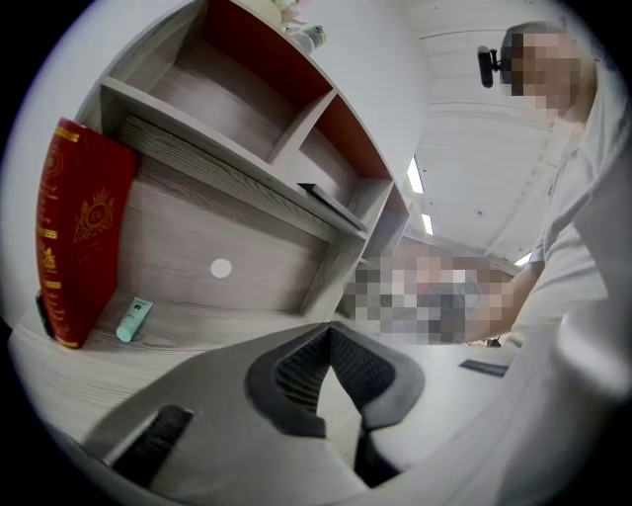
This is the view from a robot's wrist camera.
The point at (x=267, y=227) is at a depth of 34.8 centimeters.
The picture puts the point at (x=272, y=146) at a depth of 28.8 centimeters.
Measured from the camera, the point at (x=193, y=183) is 21.3 centimeters away.
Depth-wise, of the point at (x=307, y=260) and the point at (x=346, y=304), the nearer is the point at (x=307, y=260).
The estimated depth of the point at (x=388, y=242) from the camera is 63.3 centimeters.
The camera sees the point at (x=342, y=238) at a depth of 47.5 centimeters.
